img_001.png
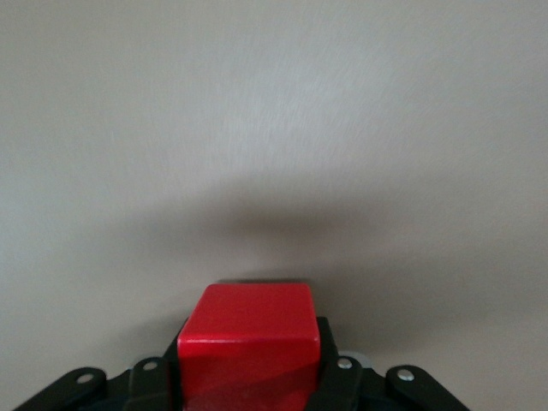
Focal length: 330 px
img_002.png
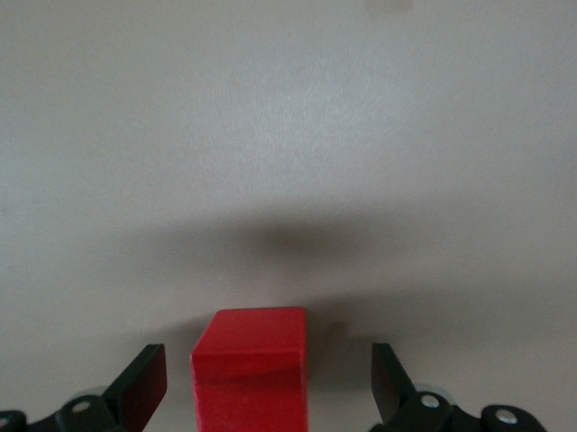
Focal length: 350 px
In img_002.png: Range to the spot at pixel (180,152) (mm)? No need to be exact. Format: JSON {"answer_mm": 185}
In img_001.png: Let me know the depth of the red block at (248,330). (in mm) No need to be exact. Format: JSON {"answer_mm": 117}
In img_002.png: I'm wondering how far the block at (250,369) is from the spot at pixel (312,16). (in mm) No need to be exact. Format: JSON {"answer_mm": 170}
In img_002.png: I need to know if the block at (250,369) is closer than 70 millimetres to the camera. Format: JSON {"answer": false}
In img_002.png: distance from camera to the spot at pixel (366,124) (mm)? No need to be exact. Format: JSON {"answer_mm": 181}
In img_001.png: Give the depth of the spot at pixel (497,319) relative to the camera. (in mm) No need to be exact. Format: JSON {"answer_mm": 171}
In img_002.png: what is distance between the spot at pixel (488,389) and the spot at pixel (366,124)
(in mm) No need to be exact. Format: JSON {"answer_mm": 163}
